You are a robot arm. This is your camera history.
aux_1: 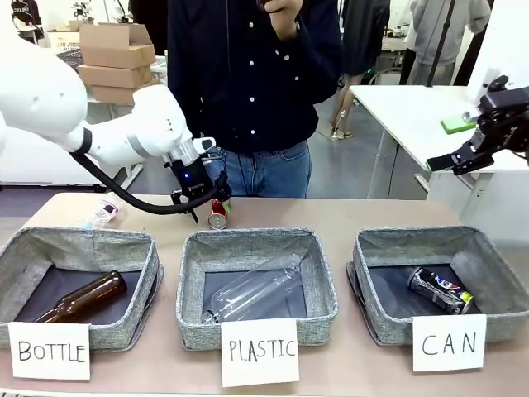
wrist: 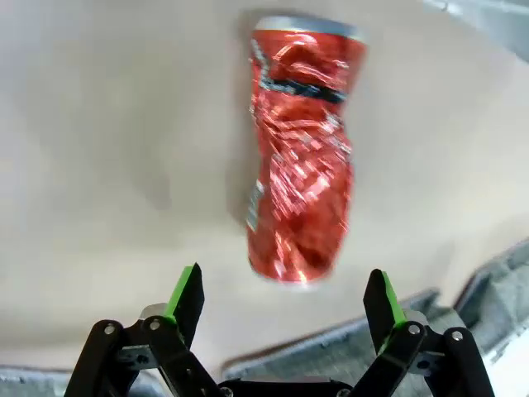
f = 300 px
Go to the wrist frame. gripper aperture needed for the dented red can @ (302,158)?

Approx. 0.041 metres

